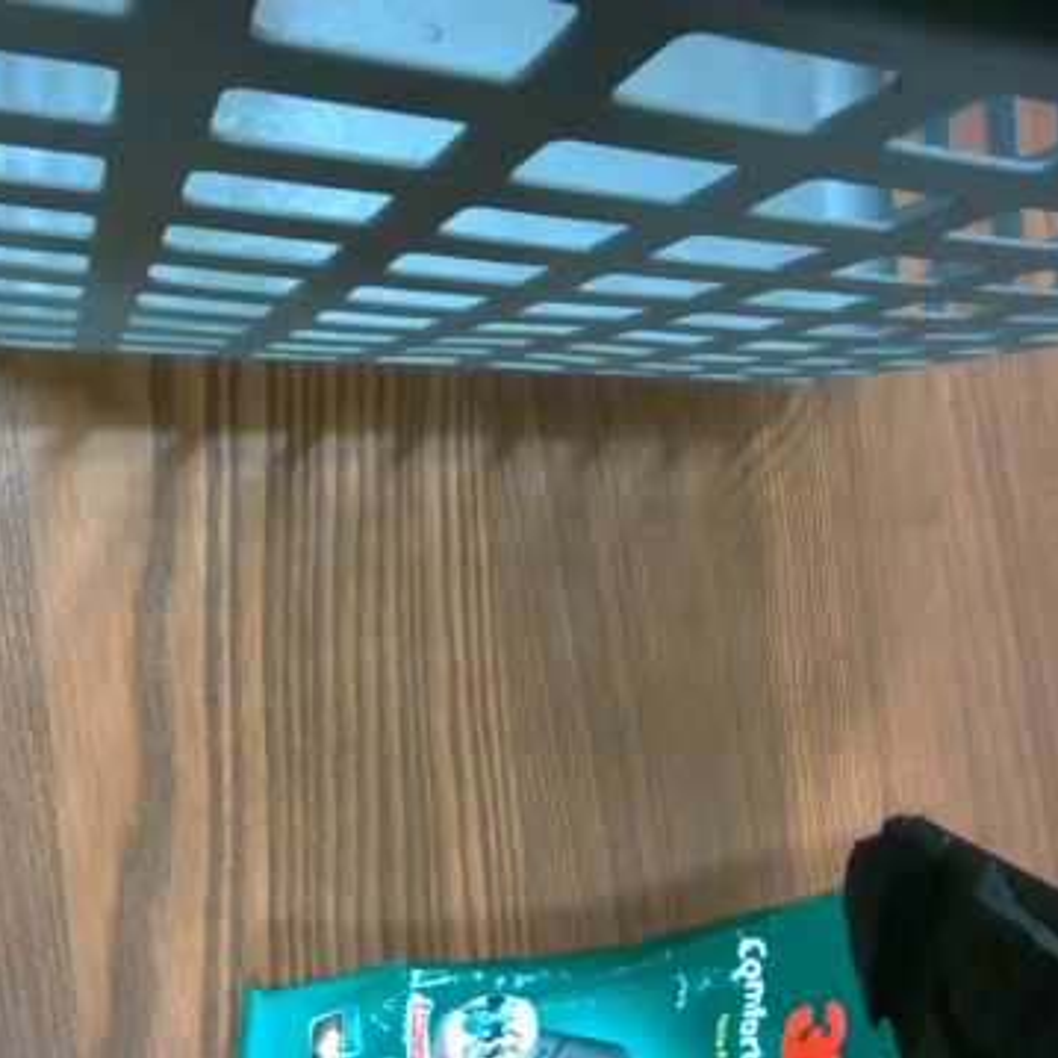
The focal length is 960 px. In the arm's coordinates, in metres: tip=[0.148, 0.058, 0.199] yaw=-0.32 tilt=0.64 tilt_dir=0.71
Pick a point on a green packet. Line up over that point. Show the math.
Green packet: pixel (732, 991)
Where the gripper would land: (151, 691)
Offset right in the picture ≈ 0.204 m
Offset up in the picture ≈ -0.110 m
Picture right, in the arm's axes = (cos(yaw), sin(yaw)) = (cos(-0.32), sin(-0.32)) = (0.949, -0.315)
Picture up, in the arm's axes = (-sin(yaw), cos(yaw)) = (0.315, 0.949)
Move = offset right * picture right + offset up * picture up = 0.204 * (0.949, -0.315) + (-0.110) * (0.315, 0.949) = (0.159, -0.169) m
Goal = tip + move = (0.148, 0.058) + (0.159, -0.169) = (0.307, -0.111) m
Length of the move = sqrt(0.159^2 + (-0.169)^2) = 0.232 m
Lined up before the move (within 0.02 m)? 0.232 >= 0.02, so no
